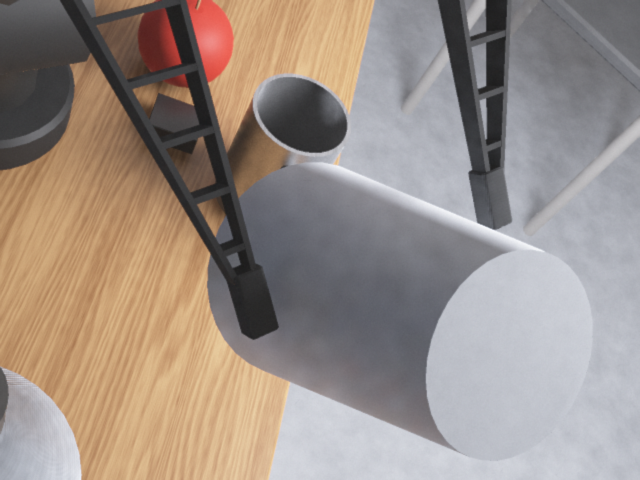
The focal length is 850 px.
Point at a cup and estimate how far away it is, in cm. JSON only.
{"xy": [409, 311], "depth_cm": 21.9}
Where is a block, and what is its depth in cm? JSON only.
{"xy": [173, 119], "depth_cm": 67.3}
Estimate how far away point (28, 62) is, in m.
0.554
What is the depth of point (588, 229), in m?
1.914
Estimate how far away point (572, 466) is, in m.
1.565
